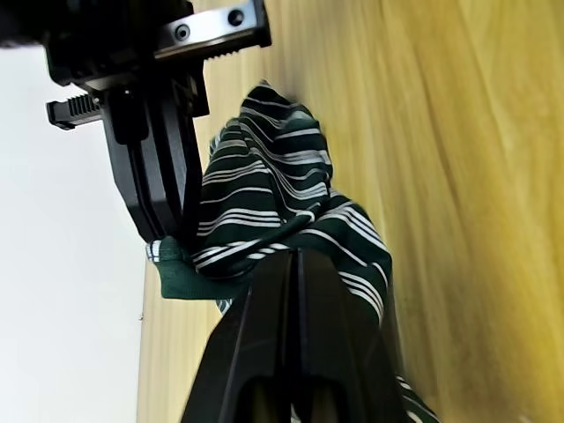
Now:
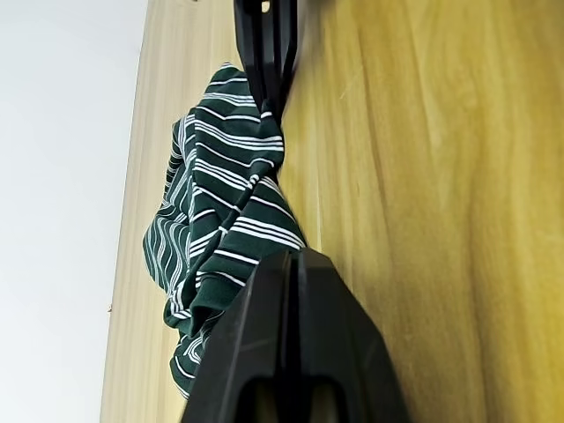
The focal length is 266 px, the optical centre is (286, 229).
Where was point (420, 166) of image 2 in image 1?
[494, 168]
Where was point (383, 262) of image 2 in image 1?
[461, 257]
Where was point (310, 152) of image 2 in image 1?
[368, 158]
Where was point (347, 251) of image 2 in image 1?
[418, 249]
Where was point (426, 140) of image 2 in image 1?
[498, 145]
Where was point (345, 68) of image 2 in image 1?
[401, 81]
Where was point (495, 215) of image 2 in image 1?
out of view
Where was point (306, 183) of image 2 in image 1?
[365, 188]
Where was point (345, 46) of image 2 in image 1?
[400, 61]
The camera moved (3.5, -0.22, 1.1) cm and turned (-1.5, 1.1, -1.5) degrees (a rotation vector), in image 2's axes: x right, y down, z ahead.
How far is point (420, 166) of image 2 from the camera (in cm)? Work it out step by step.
Same point in image 1: (494, 168)
Lens distortion: small
With the camera's turn undone = (494, 168) rotated by (1.5, -1.1, 1.5) degrees = (489, 167)
Shift in x = 489 - 420 = 69 px
Pixels from centre = 489 - 286 = 203 px
Depth = (focal length * move right - pixels from centre * move ahead) / shift = (266 * 3.5 - 203 * 1.1) / 69 = (931 - 223.3) / 69 = 707.7 / 69 = 10.3 cm
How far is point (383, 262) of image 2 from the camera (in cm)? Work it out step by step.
Same point in image 1: (461, 257)
Lens distortion: small
With the camera's turn undone = (461, 257) rotated by (1.5, -1.1, 1.5) degrees = (453, 254)
Shift in x = 453 - 383 = 70 px
Pixels from centre = 453 - 286 = 167 px
Depth = (focal length * move right - pixels from centre * move ahead) / shift = (266 * 3.5 - 167 * 1.1) / 70 = (931 - 183.7) / 70 = 747.3 / 70 = 10.7 cm
